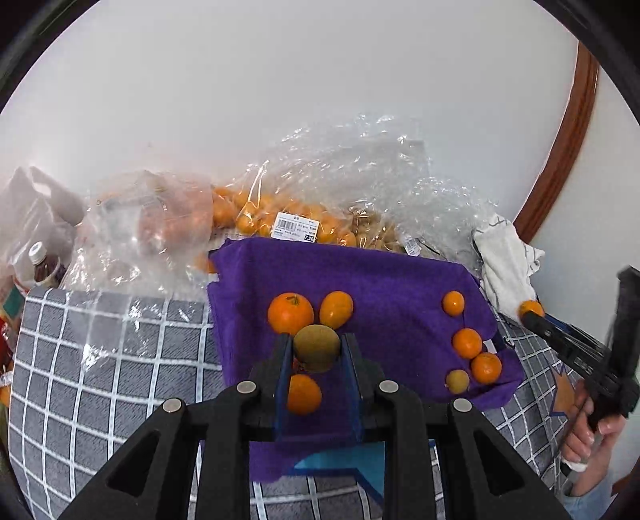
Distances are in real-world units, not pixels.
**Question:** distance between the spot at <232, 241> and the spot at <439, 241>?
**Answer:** 0.337 m

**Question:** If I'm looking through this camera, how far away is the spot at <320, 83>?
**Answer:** 0.269 m

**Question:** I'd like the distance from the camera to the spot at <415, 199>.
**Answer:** 0.365 m

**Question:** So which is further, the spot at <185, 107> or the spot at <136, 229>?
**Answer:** the spot at <185, 107>

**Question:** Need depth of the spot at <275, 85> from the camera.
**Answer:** 0.262 m

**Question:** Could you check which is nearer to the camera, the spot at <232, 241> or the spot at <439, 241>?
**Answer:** the spot at <232, 241>

